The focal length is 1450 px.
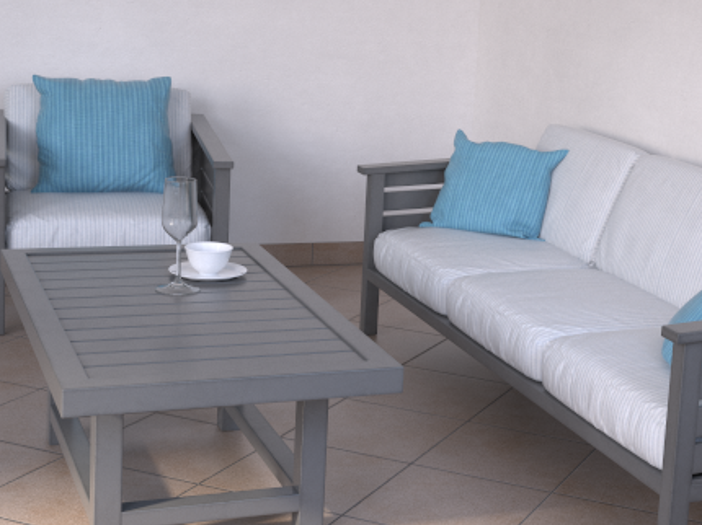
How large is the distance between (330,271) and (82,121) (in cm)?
129

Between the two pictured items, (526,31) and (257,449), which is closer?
(257,449)

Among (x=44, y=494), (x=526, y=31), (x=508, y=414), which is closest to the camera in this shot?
(x=44, y=494)

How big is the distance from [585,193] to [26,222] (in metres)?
1.84

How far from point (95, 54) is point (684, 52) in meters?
2.32

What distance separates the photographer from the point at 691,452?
3.12 m

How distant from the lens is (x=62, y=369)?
9.98ft

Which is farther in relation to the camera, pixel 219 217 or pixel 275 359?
pixel 219 217

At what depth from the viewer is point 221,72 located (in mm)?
5804

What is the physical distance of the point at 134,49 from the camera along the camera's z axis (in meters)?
5.68

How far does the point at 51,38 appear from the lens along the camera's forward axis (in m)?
5.58

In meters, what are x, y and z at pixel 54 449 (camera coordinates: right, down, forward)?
(-0.77, 0.49, 3.93)

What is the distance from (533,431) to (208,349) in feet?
4.25

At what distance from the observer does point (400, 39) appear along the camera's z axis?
6.00m

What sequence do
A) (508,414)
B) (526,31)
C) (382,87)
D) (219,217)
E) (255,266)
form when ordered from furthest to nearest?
(382,87), (526,31), (219,217), (508,414), (255,266)

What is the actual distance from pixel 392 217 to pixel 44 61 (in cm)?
152

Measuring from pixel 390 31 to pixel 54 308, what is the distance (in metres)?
2.81

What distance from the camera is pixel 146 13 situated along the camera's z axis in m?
5.66

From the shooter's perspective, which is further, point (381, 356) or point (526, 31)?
point (526, 31)

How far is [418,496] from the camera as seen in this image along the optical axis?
3.68 m

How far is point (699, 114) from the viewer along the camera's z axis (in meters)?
4.45

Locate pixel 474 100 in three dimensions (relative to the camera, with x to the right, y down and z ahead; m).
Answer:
(0.53, -0.70, 6.16)

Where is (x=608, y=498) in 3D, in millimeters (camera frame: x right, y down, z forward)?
(660, 606, 3696)
